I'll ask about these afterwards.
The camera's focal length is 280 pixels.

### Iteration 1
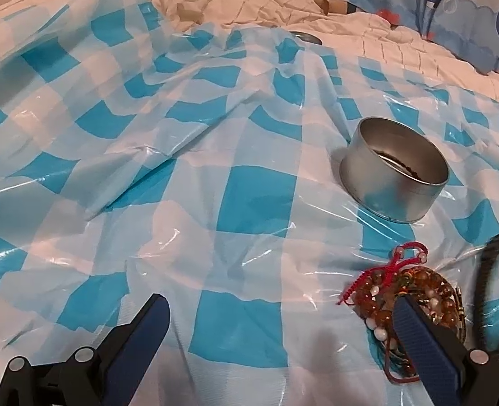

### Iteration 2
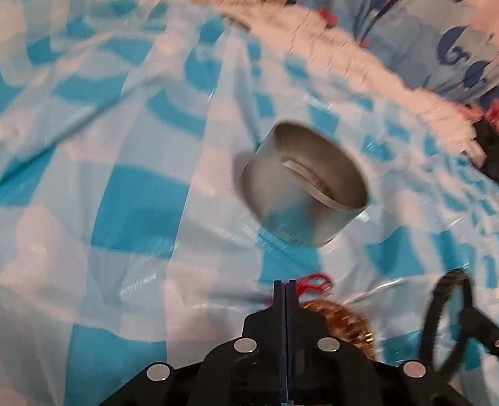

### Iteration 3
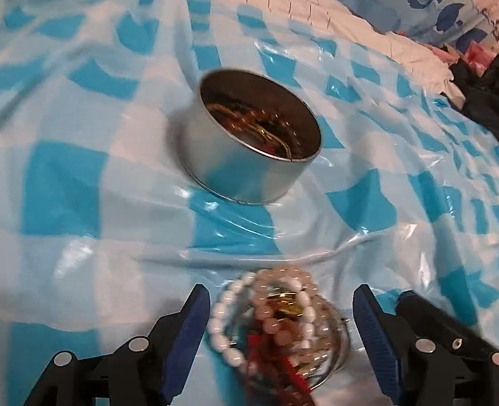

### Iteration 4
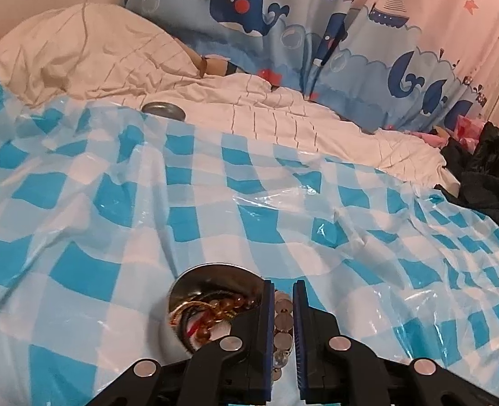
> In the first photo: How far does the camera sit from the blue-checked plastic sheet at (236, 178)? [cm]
22.3 cm.
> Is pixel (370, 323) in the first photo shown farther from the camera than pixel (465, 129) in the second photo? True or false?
False.
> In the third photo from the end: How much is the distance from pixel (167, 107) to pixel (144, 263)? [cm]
13.8 cm.
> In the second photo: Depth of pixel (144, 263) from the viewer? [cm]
15.8 cm.
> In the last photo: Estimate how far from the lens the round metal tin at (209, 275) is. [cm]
22.2 cm.
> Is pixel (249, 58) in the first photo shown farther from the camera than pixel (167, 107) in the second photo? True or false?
True.
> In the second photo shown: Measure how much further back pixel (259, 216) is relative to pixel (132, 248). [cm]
5.0 cm.
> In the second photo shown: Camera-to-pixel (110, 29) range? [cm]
32.1 cm.
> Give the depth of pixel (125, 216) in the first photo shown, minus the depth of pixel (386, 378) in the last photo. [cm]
14.2 cm.
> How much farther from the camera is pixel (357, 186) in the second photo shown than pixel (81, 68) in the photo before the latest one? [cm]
6.1 cm.
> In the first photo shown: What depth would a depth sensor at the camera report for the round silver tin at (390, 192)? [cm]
20.2 cm.
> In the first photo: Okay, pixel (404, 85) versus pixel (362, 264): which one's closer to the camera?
Pixel (362, 264).
